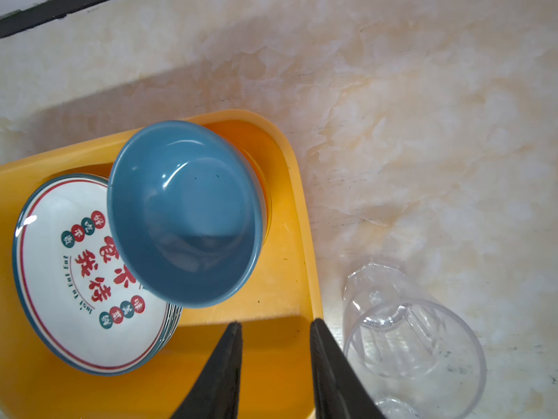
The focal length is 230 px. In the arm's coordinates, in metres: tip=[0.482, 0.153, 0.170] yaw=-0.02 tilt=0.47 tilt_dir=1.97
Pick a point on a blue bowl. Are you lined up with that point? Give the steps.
Blue bowl: pixel (185, 214)
Where the gripper would land: (302, 245)
Offset right in the image: about -0.090 m
Offset up in the image: about 0.034 m
Image right, in the arm's axes = (cos(yaw), sin(yaw)) = (cos(-0.02), sin(-0.02)) = (1.000, -0.020)
Image up, in the arm's axes = (-sin(yaw), cos(yaw)) = (0.020, 1.000)
Move = offset right * image right + offset up * image up = -0.090 * (1.000, -0.020) + 0.034 * (0.020, 1.000) = (-0.089, 0.036) m
Target = tip + move = (0.482, 0.153) + (-0.089, 0.036) = (0.393, 0.189) m
Length of the move = sqrt((-0.089)^2 + 0.036^2) = 0.096 m
Lined up (within 0.02 m)? 0.096 >= 0.02, so no
